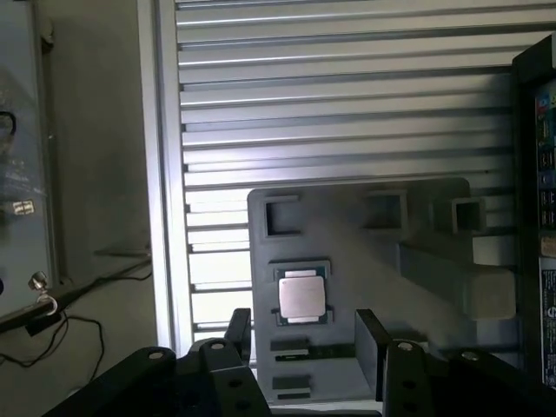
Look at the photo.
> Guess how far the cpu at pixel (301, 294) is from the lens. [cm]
That's 31.3 centimetres.
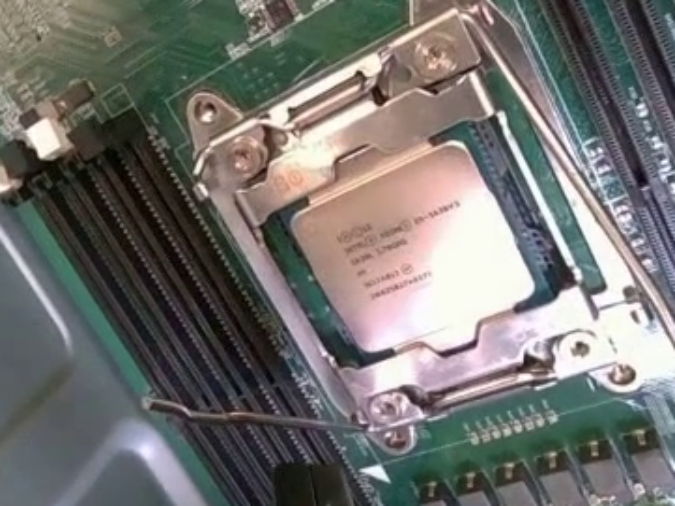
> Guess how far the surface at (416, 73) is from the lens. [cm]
That's 14.9 centimetres.
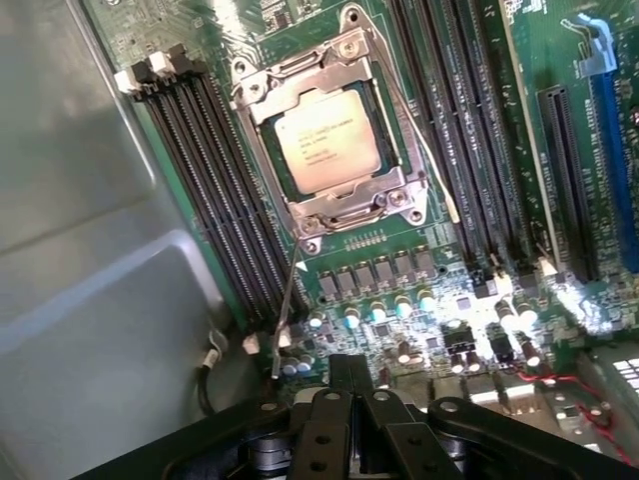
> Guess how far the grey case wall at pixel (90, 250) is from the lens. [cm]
That's 15.7 centimetres.
